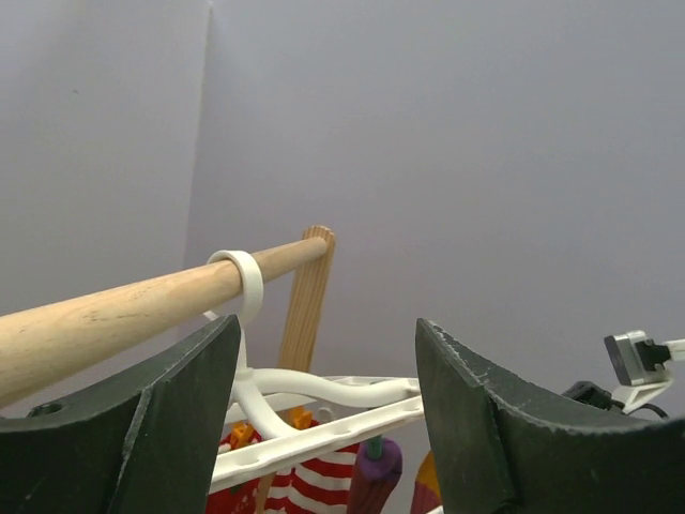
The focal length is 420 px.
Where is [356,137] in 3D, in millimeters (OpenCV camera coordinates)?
(13, -210, 712)

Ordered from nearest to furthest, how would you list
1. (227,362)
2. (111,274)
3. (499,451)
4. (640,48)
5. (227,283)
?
(499,451)
(227,362)
(227,283)
(111,274)
(640,48)

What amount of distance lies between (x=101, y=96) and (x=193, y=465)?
52.4 cm

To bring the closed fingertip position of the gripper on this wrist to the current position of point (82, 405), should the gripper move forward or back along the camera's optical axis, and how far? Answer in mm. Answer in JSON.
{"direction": "back", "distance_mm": 73}

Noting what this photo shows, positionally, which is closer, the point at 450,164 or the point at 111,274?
the point at 111,274

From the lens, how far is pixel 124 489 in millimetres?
71

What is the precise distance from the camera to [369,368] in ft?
2.489

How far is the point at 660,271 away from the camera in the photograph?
0.695m

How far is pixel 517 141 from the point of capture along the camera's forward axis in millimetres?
688

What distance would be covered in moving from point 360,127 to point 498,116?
22.9cm

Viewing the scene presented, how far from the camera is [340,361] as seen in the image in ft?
2.494

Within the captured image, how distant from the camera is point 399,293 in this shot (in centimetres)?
73.7

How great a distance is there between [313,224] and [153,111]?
11.80 inches

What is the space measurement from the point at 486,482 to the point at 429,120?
687mm

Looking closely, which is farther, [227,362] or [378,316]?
[378,316]

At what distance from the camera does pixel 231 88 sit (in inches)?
28.47

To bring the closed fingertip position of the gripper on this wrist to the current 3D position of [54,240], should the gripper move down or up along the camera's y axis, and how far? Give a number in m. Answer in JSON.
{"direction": "up", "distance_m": 0.046}

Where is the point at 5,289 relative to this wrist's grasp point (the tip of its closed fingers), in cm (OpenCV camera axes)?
(-31.5, 0.3, 24.0)

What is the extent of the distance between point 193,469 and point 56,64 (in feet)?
1.586

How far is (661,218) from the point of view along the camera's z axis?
0.683m

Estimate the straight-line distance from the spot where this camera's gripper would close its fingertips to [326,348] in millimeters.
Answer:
627

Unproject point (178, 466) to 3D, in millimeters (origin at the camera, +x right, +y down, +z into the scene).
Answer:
(-39, 47, 94)

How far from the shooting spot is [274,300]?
2.475ft

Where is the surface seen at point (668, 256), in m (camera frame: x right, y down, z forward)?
(0.535, -0.007, 0.691)

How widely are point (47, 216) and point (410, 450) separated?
26.51 inches

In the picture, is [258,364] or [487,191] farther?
[258,364]

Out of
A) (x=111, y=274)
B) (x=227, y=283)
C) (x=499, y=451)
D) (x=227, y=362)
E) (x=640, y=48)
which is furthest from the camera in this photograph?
(x=640, y=48)
